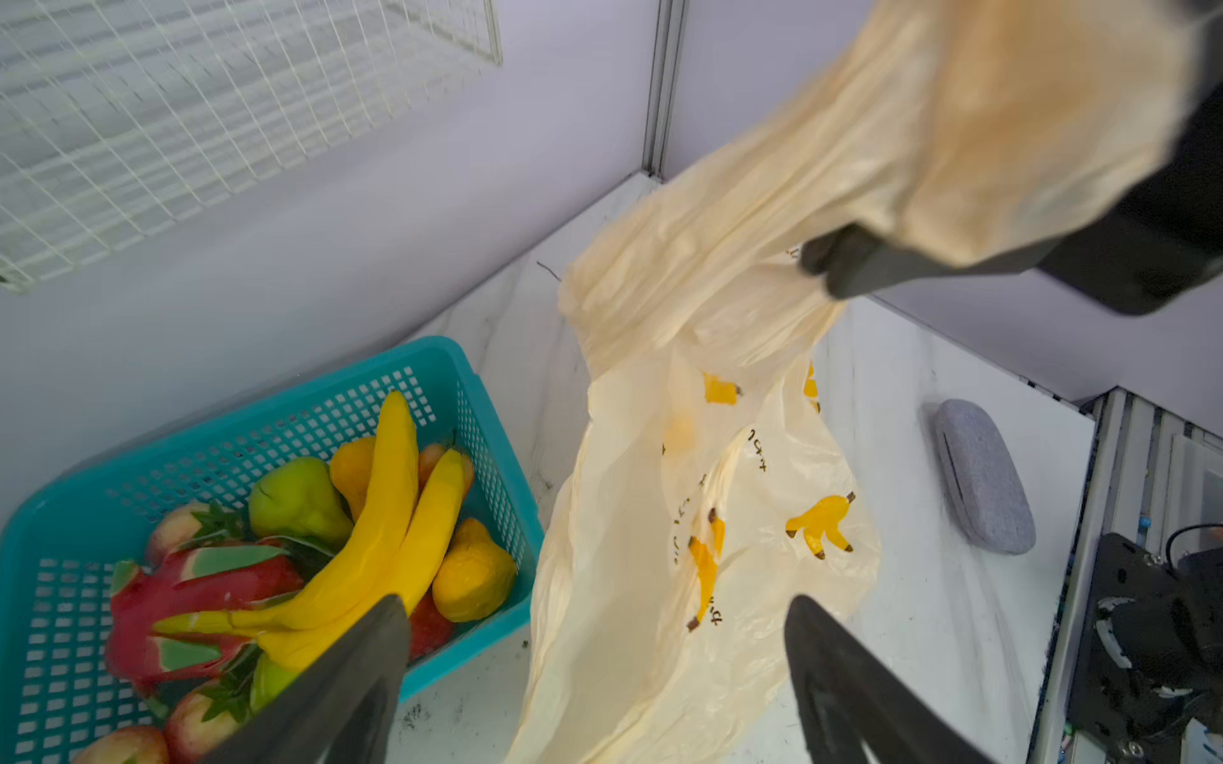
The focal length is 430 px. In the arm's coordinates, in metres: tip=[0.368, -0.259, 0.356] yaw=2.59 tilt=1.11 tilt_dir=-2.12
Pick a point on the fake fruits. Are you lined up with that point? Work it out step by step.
Fake fruits: at (392, 529)
Spot straight below the gripper: (594, 696)
Error right in the picture ≈ -0.158 m
Error up in the picture ≈ 0.097 m
Picture right, in the arm's axes = (cos(yaw), sin(yaw)) = (cos(2.59), sin(2.59)) = (-0.852, 0.524)
Picture up, in the arm's axes = (-sin(yaw), cos(yaw)) = (-0.524, -0.852)
Move = error right × picture right + error up × picture up = -0.158 × (-0.852, 0.524) + 0.097 × (-0.524, -0.852) = (0.084, -0.165) m
New position = tip + move = (0.368, -0.259) + (0.084, -0.165) = (0.452, -0.424) m
Distance to move = √(0.084² + (-0.165)²) = 0.185 m
Lined up (within 0.02 m)? 0.185 ≥ 0.02, so no
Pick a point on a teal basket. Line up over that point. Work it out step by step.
Teal basket: at (219, 442)
Spot straight below the gripper: (594, 696)
Error right in the picture ≈ -0.327 m
Error up in the picture ≈ 0.167 m
Picture right, in the arm's axes = (cos(yaw), sin(yaw)) = (cos(2.59), sin(2.59)) = (-0.852, 0.524)
Picture up, in the arm's axes = (-sin(yaw), cos(yaw)) = (-0.524, -0.852)
Move = error right × picture right + error up × picture up = -0.327 × (-0.852, 0.524) + 0.167 × (-0.524, -0.852) = (0.191, -0.314) m
New position = tip + move = (0.368, -0.259) + (0.191, -0.314) = (0.559, -0.573) m
Distance to move = √(0.191² + (-0.314)²) = 0.368 m
Lined up before the move (within 0.02 m)? 0.368 ≥ 0.02, so no
